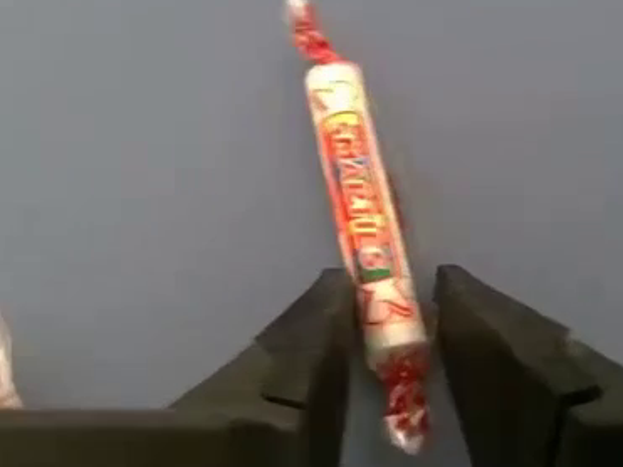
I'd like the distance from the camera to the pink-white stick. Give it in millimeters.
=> roughly 105 mm
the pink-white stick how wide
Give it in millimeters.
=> roughly 12 mm
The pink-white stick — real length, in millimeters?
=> roughly 95 mm
